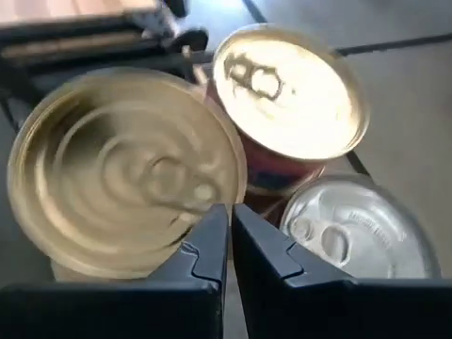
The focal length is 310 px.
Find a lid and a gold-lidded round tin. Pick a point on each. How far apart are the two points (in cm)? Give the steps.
Lid: pixel (285, 83), depth ≈ 18.0 cm
Gold-lidded round tin: pixel (126, 160), depth ≈ 13.5 cm
Offset across the image ≈ 9.5 cm
Depth offset = 18.0 − 13.5 = 4.5 cm
Distance = √(offset across the image² + depth offset²) = √(9.5² + 4.5²) = 10.5 cm
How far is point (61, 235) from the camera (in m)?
0.117
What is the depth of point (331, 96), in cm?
17.9
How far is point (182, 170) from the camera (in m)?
0.138
